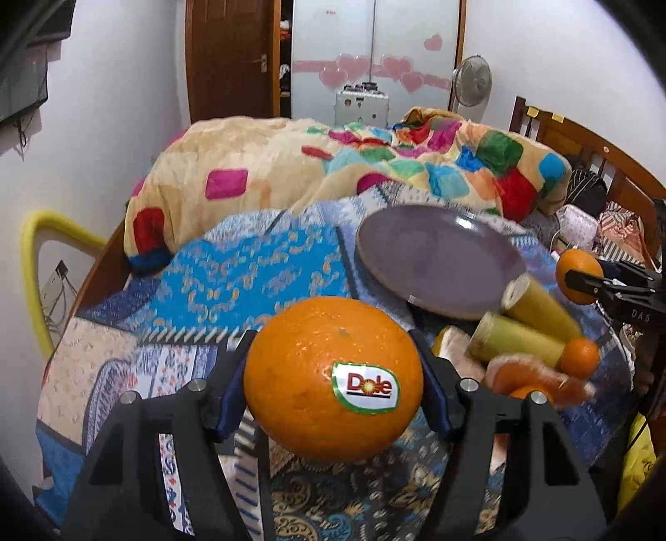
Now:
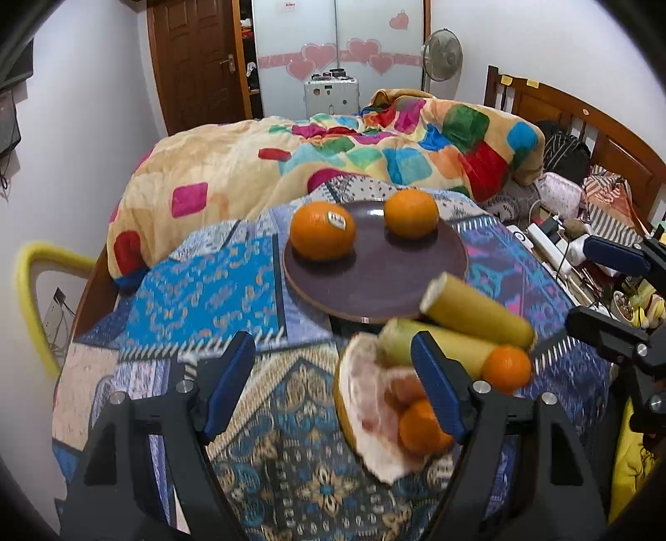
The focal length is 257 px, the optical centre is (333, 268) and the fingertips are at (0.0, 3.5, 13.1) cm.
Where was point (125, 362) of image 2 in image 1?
[151, 344]
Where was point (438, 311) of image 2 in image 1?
[522, 309]
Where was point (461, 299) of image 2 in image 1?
[542, 299]
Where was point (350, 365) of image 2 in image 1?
[449, 356]
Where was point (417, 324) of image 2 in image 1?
[505, 319]
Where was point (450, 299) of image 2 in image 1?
[533, 298]
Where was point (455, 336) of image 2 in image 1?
[535, 332]
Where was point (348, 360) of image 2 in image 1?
[446, 351]
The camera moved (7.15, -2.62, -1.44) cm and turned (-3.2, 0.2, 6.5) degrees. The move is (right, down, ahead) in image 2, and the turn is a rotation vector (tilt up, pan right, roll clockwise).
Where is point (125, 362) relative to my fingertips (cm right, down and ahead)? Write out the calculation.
Same point in image 1: (151, 344)
Lens distortion: too large to triangulate
Depth by eye ≈ 19.2 cm
Right of the camera ≈ -22.3 cm
Down from the camera ≈ 10.0 cm
Offset = (right, down, depth) − fingertips = (-22.3, 10.0, 19.2) − (0.0, 3.5, 13.1) = (-22.3, 6.5, 6.1) cm
If I closed now, would that point be between the fingertips? no
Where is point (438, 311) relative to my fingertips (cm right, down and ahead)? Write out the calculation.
Same point in image 1: (522, 309)
Lens distortion: too large to triangulate
Depth by eye ≈ 17.1 cm
Right of the camera ≈ 7.5 cm
Down from the camera ≈ 3.1 cm
Offset = (right, down, depth) − fingertips = (7.5, 3.1, 17.1) − (0.0, 3.5, 13.1) = (7.5, -0.4, 4.0) cm
If I closed now, would that point be between the fingertips? no
